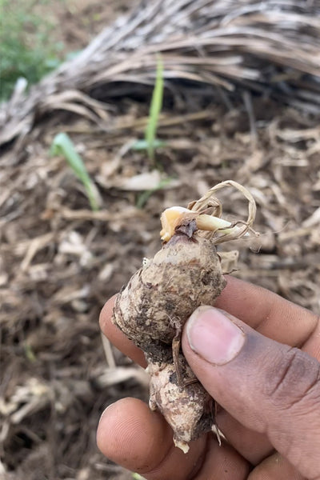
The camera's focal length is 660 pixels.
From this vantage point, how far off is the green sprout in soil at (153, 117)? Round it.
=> Approximately 64 centimeters.
